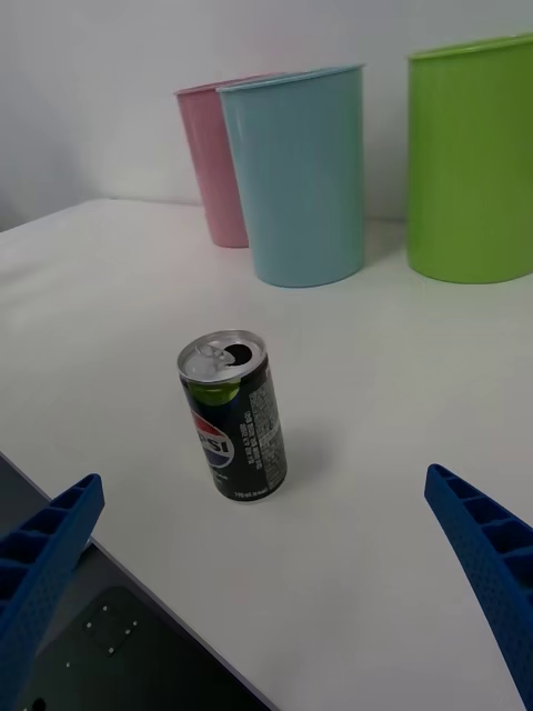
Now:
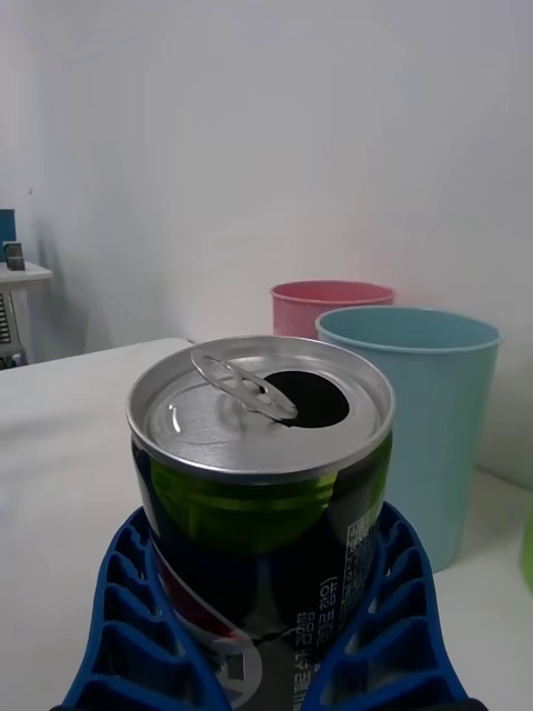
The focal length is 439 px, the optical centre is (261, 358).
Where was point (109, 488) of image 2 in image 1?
[80, 297]
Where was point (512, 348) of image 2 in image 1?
[387, 101]
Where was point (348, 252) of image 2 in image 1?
[237, 49]
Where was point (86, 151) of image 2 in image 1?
out of view
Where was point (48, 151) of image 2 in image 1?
out of view
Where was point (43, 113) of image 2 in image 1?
out of view
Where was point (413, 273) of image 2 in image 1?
[298, 53]
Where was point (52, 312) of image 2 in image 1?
out of view
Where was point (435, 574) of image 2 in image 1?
[349, 278]
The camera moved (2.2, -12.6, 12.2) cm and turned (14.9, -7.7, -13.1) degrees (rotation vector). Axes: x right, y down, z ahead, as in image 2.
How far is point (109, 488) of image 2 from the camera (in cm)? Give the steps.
In image 1: (80, 297)
Lens distortion: small
Without the rotation = (80, 297) rotated by (-14.9, 7.7, 13.1) degrees = (152, 380)
Parallax in y = 380 - 488 = -108 px
Pixels from centre = 380 - 358 = 22 px
Depth = (focal length * move down - pixels from centre * move ahead) / parallax = (439 * (-12.6) - 22 * 12.2) / (-108) = (-5531.4 - 268.4) / (-108) = -5799.8 / (-108) = 53.7 cm
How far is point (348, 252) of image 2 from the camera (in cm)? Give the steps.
In image 1: (237, 49)
Lens distortion: too large to triangulate
Estimated depth ~ 66.0 cm
